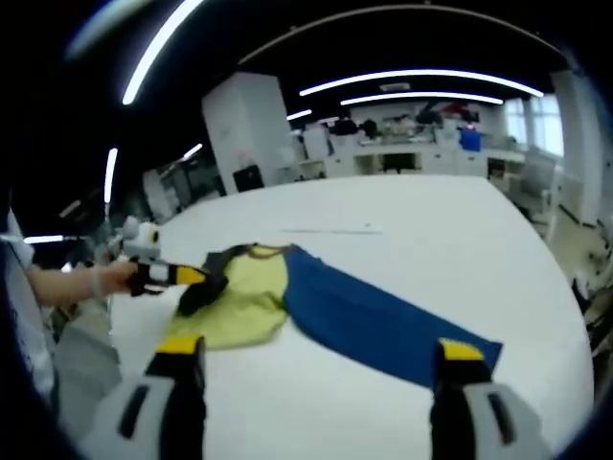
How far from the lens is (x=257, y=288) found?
35.1cm

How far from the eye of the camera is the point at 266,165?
277.8cm

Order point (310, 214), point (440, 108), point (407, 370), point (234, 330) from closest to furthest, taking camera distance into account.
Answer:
point (407, 370), point (234, 330), point (310, 214), point (440, 108)

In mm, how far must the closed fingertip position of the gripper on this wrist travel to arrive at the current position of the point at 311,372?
124

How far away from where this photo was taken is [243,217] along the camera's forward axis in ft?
2.76

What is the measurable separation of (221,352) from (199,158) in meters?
5.70

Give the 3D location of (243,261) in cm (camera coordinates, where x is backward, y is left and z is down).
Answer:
(-47.6, 17.7, 3.4)

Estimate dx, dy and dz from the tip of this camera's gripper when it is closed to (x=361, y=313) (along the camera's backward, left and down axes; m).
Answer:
(-0.139, -0.054, 0.038)

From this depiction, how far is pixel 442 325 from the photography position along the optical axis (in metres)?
0.21

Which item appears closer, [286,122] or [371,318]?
[371,318]

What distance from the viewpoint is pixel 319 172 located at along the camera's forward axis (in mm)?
3159

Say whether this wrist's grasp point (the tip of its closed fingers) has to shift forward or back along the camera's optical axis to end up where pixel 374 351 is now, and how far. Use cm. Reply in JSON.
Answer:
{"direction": "forward", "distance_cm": 8.3}

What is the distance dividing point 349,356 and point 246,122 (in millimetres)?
3060

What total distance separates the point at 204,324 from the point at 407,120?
634.9 centimetres

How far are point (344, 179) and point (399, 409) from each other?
1019mm

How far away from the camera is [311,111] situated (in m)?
4.48

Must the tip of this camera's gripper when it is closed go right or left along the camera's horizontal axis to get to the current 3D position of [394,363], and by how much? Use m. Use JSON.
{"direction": "right", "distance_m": 0.079}

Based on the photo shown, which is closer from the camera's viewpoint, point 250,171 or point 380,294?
point 380,294

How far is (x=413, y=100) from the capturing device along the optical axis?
14.051ft

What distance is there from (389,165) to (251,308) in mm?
3309

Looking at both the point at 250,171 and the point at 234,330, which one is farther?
the point at 250,171

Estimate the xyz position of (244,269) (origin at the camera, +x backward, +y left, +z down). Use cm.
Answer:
(-43.7, 16.0, 5.1)

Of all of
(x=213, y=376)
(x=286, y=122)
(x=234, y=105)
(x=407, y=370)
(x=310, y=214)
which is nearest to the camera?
(x=407, y=370)

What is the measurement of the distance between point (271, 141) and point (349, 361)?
3241 millimetres

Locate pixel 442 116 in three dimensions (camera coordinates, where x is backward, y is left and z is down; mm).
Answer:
(-4109, -3744, -3872)

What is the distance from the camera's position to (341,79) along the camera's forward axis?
3.32 meters

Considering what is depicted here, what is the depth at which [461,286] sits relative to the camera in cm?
25.3
